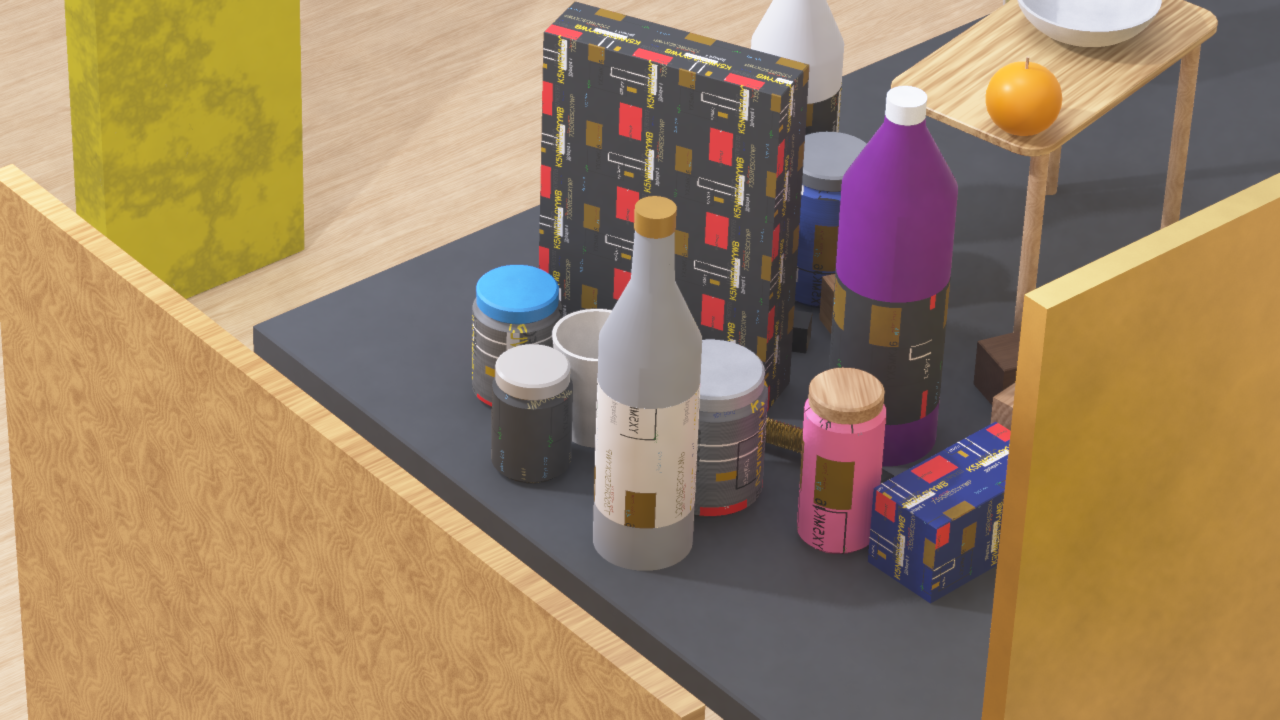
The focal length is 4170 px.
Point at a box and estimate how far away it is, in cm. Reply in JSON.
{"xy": [683, 149], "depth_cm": 319.6}
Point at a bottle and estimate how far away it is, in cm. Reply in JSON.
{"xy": [647, 407], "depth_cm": 305.0}
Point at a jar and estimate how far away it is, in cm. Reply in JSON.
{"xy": [532, 414], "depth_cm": 317.6}
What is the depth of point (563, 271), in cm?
331.3
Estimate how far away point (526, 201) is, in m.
4.910
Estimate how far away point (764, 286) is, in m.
3.231
